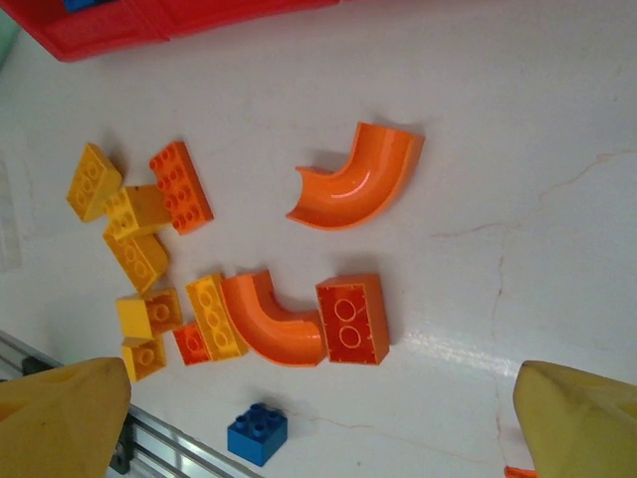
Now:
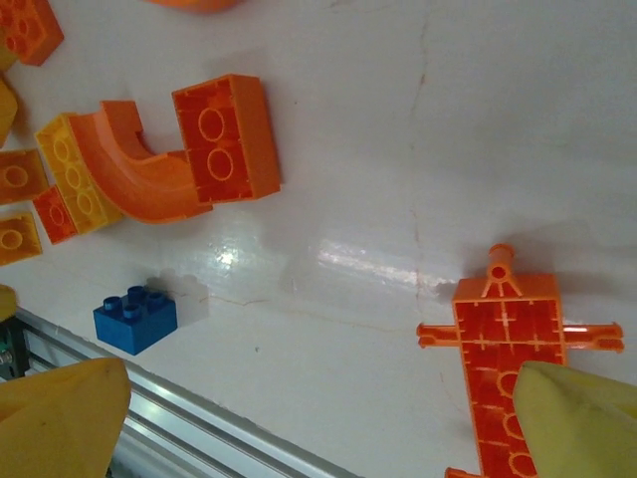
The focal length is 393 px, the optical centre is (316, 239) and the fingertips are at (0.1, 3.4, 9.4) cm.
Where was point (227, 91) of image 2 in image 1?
[360, 291]
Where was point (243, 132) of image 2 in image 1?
[371, 320]
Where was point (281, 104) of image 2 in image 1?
[392, 291]
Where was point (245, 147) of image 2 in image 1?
[372, 330]
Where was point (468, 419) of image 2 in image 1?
out of view
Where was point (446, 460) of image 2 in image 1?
out of view
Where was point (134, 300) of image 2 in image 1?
[257, 418]
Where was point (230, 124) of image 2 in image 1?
[360, 312]
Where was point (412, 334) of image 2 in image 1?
[494, 464]
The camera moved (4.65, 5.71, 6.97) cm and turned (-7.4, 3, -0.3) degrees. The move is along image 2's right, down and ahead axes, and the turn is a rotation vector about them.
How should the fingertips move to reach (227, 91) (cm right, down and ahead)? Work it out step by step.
In image 1: (360, 291)
Lens distortion: small
With the camera's turn undone = (360, 291) rotated by (7.4, -3, 0.3) degrees = (339, 240)
Disparity in y = 240 - 91 = 149 px
Pixels from centre = 240 - 239 = 1 px
Depth = (focal length · move down - pixels from centre · move ahead) / disparity = (393 · 5.71 - 1 · 6.97) / 149 = (2244.03 - 6.97) / 149 = 2237.06 / 149 = 15.0 cm
Right of the camera = (x - centre x) · depth / focal length = (227 - 316) · 15.0 / 393 = -3.4 cm
Down from the camera = (y - centre y) · depth / focal length = (91 - 239) · 15.0 / 393 = -5.6 cm
From the fingertips = (right, down, depth) - fingertips = (-3.4, -5.6, 15.0) - (0.1, 3.4, 9.4) = (-3.5, -9.0, 5.6) cm
Between the fingers? no
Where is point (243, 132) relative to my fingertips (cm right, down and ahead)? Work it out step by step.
In image 1: (371, 320)
Lens distortion: small
With the camera's turn undone = (371, 320) rotated by (7.4, -3, 0.3) degrees = (349, 268)
Disparity in y = 268 - 132 = 136 px
Pixels from centre = 268 - 239 = 29 px
Depth = (focal length · move down - pixels from centre · move ahead) / disparity = (393 · 5.71 - 29 · 6.97) / 136 = (2244.03 - 202.13) / 136 = 2041.9 / 136 = 15.0 cm
Right of the camera = (x - centre x) · depth / focal length = (243 - 316) · 15.0 / 393 = -2.8 cm
Down from the camera = (y - centre y) · depth / focal length = (132 - 239) · 15.0 / 393 = -4.1 cm
From the fingertips = (right, down, depth) - fingertips = (-2.8, -4.1, 15.0) - (0.1, 3.4, 9.4) = (-2.9, -7.5, 5.6) cm
Between the fingers? no
